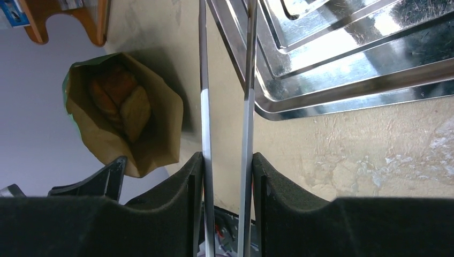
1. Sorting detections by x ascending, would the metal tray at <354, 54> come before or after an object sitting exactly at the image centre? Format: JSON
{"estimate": "after"}
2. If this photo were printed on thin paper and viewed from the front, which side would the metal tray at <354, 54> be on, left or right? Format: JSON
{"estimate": "right"}
